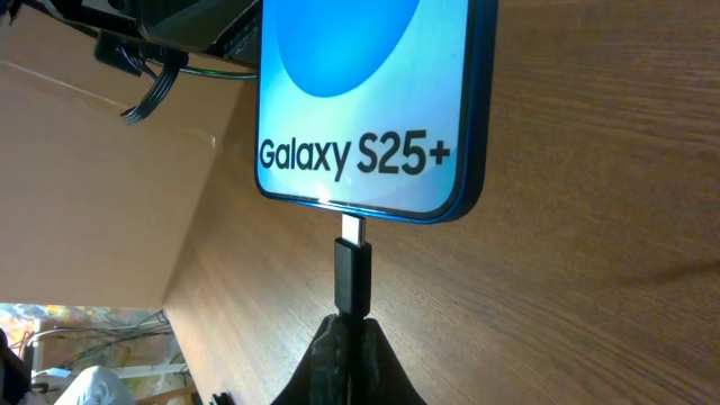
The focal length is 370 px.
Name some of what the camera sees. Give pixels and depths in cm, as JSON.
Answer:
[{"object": "charger", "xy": [351, 276], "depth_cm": 9.3}]

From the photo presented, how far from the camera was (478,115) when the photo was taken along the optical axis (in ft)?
0.227

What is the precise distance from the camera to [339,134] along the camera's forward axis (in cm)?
8.8

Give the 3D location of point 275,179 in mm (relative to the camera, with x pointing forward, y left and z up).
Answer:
(107, 24, 6)

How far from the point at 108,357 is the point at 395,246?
2.590 meters

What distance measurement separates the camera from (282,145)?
10.4 centimetres

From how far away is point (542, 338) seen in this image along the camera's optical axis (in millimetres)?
267

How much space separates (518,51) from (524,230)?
0.554 feet

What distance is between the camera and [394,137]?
78 millimetres

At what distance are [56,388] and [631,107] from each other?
257.5 cm

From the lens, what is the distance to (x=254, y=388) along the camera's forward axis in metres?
0.498

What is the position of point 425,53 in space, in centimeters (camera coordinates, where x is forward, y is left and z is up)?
(7.2, -1.4, 2.9)

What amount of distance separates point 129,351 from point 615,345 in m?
2.843

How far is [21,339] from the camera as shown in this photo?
80.18 inches

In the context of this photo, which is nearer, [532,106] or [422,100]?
[422,100]

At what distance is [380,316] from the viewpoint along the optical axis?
1.234 ft

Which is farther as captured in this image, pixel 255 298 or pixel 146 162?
pixel 146 162

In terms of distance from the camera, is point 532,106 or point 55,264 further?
point 55,264
